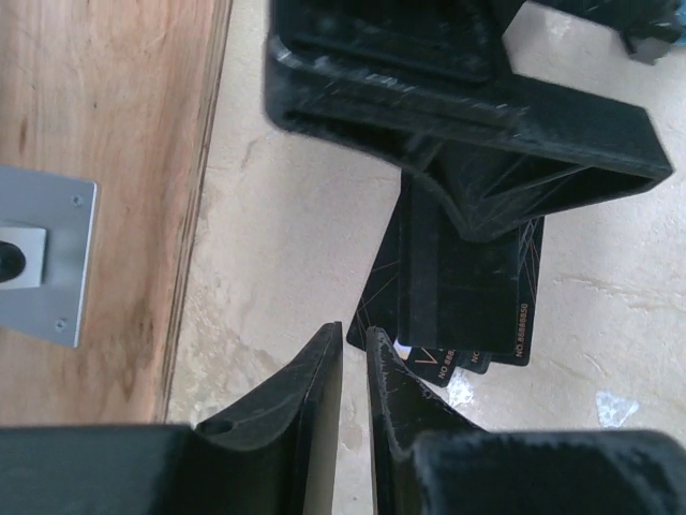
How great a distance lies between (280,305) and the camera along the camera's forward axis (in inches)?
9.91

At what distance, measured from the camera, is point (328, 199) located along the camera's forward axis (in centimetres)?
24.0

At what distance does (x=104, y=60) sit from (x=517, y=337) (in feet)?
0.896

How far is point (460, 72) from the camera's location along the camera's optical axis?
87mm

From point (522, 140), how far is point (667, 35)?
0.049 meters

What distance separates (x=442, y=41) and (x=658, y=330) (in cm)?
16.8

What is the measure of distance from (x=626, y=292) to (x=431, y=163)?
0.124m

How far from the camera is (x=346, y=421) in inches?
9.40

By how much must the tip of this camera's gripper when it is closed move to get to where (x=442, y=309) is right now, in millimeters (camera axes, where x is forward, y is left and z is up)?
(59, -42, 2)

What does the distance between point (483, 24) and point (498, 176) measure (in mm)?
50

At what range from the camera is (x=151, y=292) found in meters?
0.267

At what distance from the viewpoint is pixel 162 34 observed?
26.1 cm

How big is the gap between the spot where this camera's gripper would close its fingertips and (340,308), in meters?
0.091

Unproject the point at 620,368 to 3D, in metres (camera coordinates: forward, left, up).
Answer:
(0.192, -0.122, -0.049)

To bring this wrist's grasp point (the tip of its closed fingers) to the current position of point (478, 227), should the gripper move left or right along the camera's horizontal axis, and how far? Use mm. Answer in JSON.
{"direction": "right", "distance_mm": 46}

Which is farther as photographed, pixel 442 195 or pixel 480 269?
pixel 480 269

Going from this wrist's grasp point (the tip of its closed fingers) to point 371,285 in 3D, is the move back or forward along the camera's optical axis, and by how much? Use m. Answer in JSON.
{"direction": "forward", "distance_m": 0.073}

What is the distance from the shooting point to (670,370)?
185 mm

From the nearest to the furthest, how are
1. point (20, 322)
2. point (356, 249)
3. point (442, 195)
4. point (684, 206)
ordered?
point (442, 195) < point (684, 206) < point (356, 249) < point (20, 322)

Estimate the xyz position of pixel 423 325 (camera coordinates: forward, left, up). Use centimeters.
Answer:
(21.1, -3.8, -3.1)

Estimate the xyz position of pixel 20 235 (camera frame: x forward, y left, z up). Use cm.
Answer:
(27.0, 18.0, 1.2)

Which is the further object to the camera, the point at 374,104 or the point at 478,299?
the point at 478,299

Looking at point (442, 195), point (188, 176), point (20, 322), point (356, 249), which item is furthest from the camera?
point (20, 322)

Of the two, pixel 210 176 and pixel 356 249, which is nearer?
pixel 356 249

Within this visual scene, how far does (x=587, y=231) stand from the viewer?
0.196 metres

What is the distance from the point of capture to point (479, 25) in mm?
95

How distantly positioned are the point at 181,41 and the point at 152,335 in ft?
0.533
